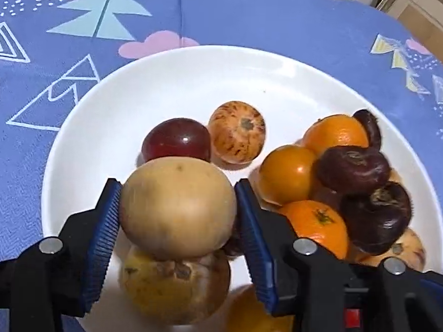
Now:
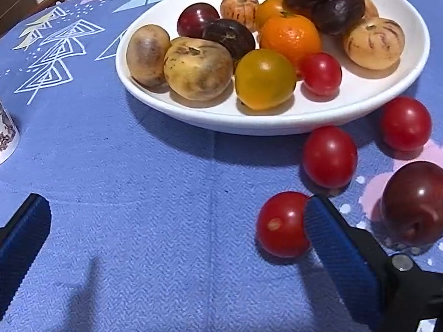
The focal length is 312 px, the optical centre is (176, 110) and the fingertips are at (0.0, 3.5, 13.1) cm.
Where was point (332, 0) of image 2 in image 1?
[382, 212]
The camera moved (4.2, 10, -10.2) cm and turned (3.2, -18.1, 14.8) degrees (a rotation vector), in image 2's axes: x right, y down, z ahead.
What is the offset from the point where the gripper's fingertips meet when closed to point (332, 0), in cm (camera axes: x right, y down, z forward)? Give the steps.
Match in image 1: (382, 212)
Lens distortion: too large to triangulate
Depth ~ 18.4 cm
Right of the camera ~ 10.6 cm
Down from the camera ~ -7.5 cm
Offset = (right, down, depth) - fingertips = (10.6, -7.5, 18.4) - (0.0, 3.5, 13.1) = (10.6, -11.0, 5.3) cm
Would the fingertips close on that exact spot? no
